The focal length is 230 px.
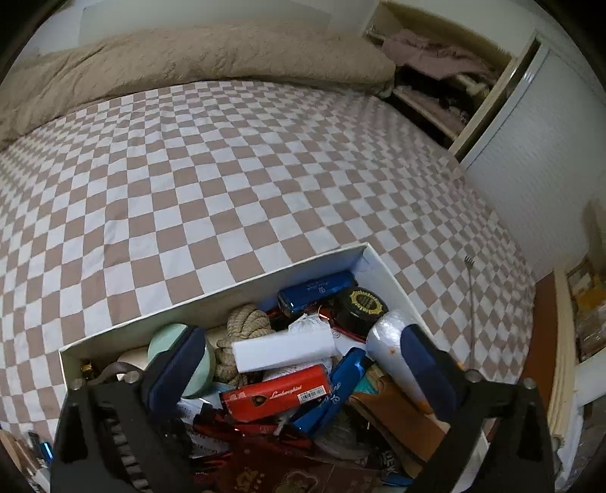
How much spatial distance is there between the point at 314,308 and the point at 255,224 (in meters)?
0.17

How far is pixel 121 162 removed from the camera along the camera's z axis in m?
0.29

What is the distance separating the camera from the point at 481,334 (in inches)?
12.56

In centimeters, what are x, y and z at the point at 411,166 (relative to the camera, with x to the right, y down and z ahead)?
(32.1, -27.0, 57.8)

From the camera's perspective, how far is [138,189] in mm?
281

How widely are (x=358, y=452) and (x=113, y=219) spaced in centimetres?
37.7

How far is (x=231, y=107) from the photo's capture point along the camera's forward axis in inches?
18.93

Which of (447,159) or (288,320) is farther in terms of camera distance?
(447,159)

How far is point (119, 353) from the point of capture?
11.7cm

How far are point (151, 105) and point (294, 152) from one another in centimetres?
41.8

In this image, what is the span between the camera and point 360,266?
21.6 centimetres

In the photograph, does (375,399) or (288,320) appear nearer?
(375,399)

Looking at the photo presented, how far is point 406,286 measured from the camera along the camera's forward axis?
33.3 cm

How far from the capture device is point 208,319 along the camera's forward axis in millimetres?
153

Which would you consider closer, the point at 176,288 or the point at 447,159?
the point at 176,288

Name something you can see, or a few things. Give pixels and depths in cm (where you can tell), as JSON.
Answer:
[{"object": "white box", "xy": [284, 349], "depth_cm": 14.0}, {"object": "red Lamborghini box", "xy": [277, 393], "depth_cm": 12.6}, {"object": "white container", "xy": [242, 292], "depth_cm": 15.7}, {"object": "black round tin", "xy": [360, 303], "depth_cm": 18.6}, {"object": "blue case", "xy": [318, 288], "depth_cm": 20.1}, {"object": "coiled rope", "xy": [246, 322]}]

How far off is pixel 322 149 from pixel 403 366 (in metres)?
0.46

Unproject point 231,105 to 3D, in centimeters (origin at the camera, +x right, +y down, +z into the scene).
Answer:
(-17.7, -39.9, 48.6)
